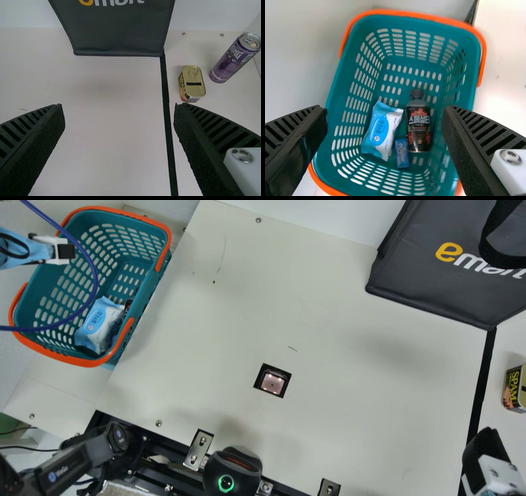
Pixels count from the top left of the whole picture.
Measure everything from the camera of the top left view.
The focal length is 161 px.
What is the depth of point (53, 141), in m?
0.10
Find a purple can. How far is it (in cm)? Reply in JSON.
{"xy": [232, 61], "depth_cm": 40.8}
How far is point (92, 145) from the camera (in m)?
0.42
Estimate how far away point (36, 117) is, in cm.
9.4
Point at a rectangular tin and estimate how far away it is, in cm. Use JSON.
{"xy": [192, 84], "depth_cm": 44.5}
